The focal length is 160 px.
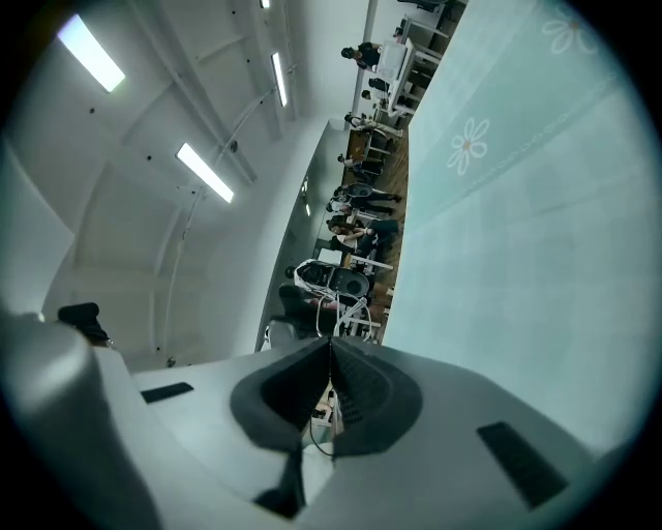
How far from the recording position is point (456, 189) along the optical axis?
285 millimetres

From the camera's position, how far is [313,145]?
145.18 inches

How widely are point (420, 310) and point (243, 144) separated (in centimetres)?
417.9

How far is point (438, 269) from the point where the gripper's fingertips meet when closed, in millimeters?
333

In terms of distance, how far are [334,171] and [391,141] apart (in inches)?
79.69

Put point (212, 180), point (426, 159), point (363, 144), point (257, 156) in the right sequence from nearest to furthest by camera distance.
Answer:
point (426, 159) → point (212, 180) → point (257, 156) → point (363, 144)

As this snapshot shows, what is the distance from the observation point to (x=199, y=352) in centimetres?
280.0

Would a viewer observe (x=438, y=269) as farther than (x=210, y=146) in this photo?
No

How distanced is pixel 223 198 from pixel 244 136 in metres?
1.83

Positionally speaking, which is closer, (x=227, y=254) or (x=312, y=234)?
(x=227, y=254)

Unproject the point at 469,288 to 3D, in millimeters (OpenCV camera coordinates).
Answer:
(243, 44, 218)

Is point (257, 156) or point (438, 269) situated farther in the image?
point (257, 156)

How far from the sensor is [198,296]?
2.93 metres

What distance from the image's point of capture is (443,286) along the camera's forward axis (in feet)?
0.94

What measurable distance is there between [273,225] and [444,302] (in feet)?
11.96

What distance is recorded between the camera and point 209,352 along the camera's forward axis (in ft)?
9.50

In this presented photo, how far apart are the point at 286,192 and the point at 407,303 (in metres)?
3.85

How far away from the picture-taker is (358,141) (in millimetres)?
4088

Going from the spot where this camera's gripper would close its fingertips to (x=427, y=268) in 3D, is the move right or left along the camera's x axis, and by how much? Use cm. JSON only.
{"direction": "right", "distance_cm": 25.6}

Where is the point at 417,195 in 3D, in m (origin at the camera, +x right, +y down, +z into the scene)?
(0.314, -0.245, 0.493)

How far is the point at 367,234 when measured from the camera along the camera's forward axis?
2583mm

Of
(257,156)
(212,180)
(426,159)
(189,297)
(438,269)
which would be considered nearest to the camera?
(438,269)

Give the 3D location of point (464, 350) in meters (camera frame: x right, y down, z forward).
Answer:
(0.219, 0.141, 0.187)

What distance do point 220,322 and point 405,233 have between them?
4010mm

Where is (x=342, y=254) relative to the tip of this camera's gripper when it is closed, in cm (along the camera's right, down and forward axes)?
(23.8, -21.4, 262.8)

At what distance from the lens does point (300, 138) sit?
143.96 inches

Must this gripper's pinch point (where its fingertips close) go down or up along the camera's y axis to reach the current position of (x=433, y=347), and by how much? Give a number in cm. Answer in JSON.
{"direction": "down", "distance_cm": 11.7}
